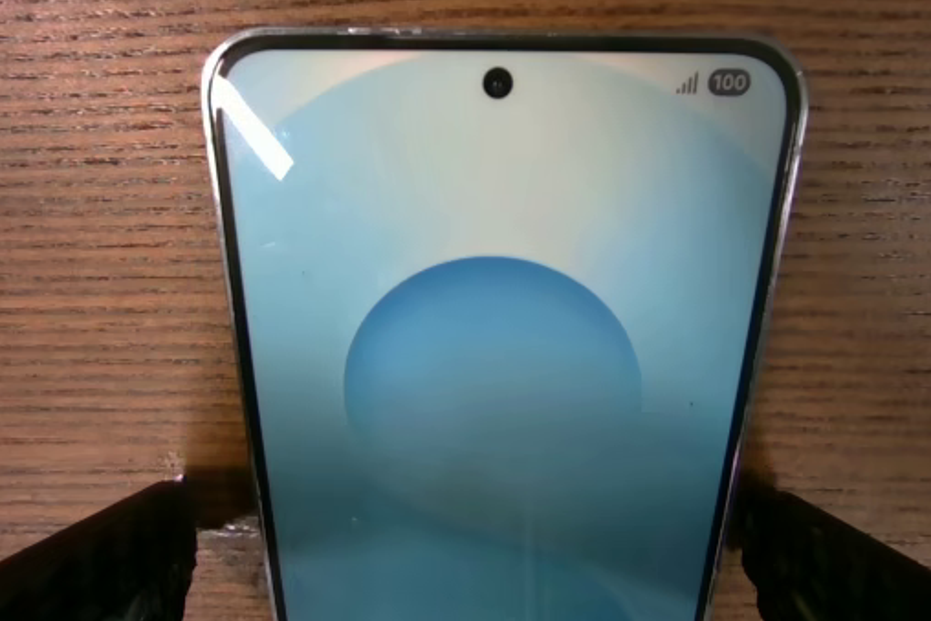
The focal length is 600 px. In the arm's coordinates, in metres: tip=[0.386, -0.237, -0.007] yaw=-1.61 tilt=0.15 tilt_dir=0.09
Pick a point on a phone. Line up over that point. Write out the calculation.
Phone: pixel (503, 196)
Where the gripper would land: (475, 519)
Error right in the image ≈ 0.003 m
Error up in the image ≈ 0.052 m
Image right, in the arm's axes = (cos(yaw), sin(yaw)) = (cos(-1.61), sin(-1.61)) = (-0.039, -0.999)
Image up, in the arm's axes = (-sin(yaw), cos(yaw)) = (0.999, -0.039)
Move = error right × image right + error up × image up = 0.003 × (-0.039, -0.999) + 0.052 × (0.999, -0.039) = (0.052, -0.005) m
Goal = tip + move = (0.386, -0.237) + (0.052, -0.005) = (0.438, -0.242) m
Distance to move = √(0.052² + (-0.005)²) = 0.052 m
Lined up before the move (within 0.02 m)? 0.052 ≥ 0.02, so no
